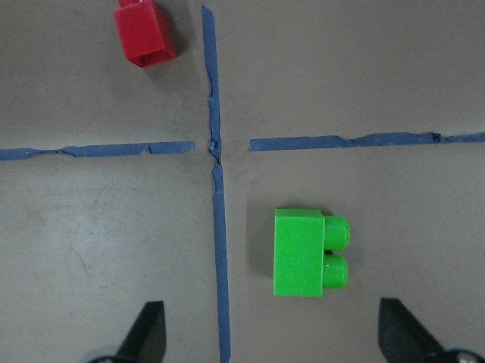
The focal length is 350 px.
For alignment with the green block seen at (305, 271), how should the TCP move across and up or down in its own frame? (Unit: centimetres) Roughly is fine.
right: 3 centimetres; down: 2 centimetres
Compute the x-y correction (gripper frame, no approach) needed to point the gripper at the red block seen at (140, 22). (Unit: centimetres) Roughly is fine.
left: 9 centimetres; up: 16 centimetres
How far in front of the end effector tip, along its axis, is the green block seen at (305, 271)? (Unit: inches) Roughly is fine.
4 inches
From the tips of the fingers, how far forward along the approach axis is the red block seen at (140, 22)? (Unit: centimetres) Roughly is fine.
12 centimetres
